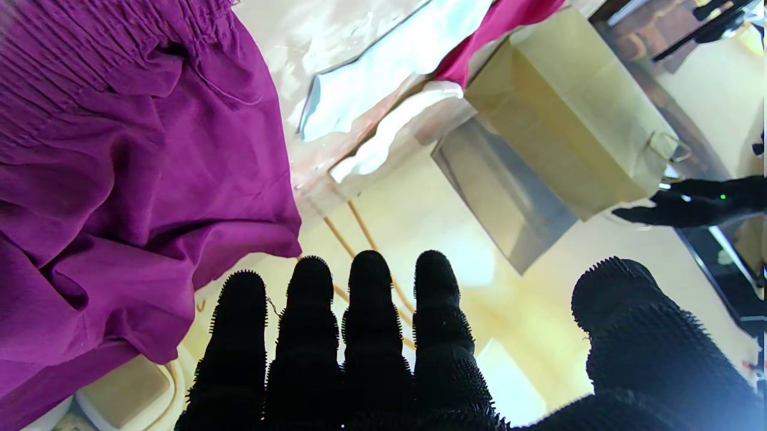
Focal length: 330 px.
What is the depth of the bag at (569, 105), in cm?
43.7
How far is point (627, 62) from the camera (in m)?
1.454
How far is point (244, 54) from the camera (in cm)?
12.3
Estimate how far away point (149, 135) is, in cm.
12.4
